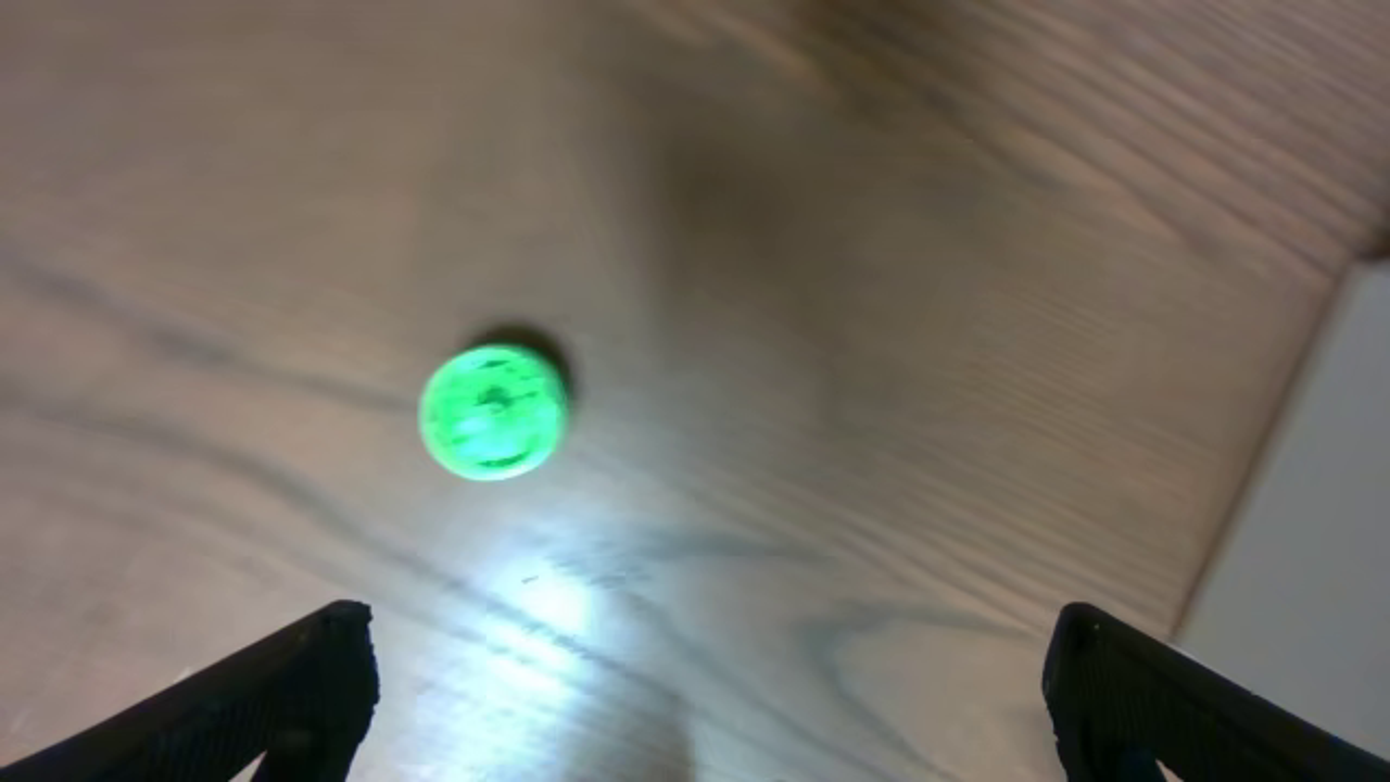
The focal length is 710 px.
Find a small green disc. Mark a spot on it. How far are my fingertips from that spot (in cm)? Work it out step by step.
Where the fingertips would meet: pixel (692, 642), depth ≈ 9.5 cm
Small green disc: pixel (494, 409), depth ≈ 27.0 cm
Ahead = object depth - fingertip depth = 27.0 - 9.5 = 17.5 cm
Right of the fingertips ≈ -7.8 cm
Down from the fingertips ≈ -2.7 cm
Straight-line distance = √(ahead² + right² + down²) = √(17.5² + (-7.8)² + (-2.7)²) = 19.3 cm
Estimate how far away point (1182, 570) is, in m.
0.31
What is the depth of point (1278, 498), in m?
0.29
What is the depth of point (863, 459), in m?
0.30
